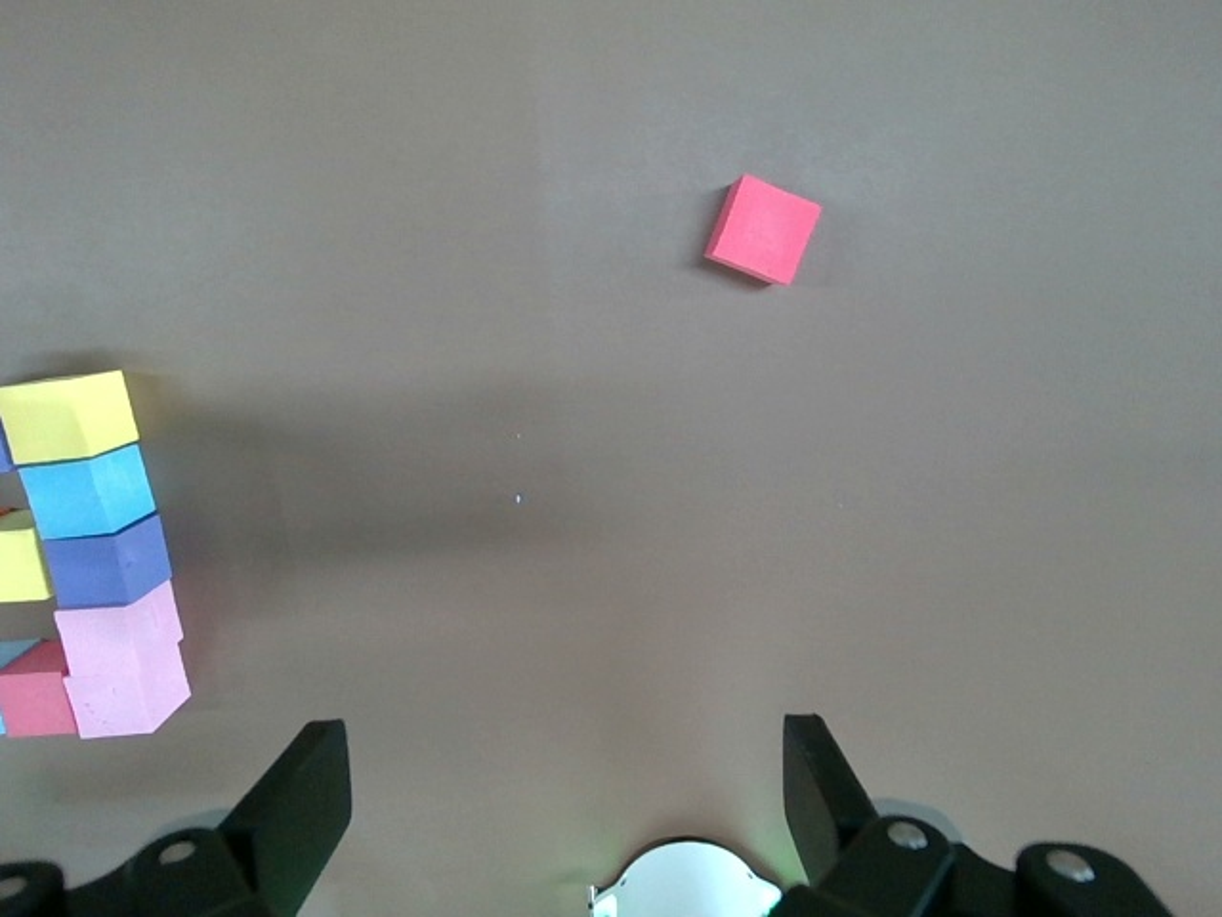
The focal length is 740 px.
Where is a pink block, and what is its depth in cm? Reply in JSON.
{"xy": [766, 224], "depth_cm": 52.5}
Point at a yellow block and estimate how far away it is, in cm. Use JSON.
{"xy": [69, 419], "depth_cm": 56.2}
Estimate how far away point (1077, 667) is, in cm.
67.2
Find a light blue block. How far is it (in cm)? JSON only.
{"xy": [86, 497], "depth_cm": 57.5}
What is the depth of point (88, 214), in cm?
58.0
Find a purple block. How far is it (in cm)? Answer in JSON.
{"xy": [117, 568], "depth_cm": 58.9}
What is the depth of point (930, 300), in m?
0.593
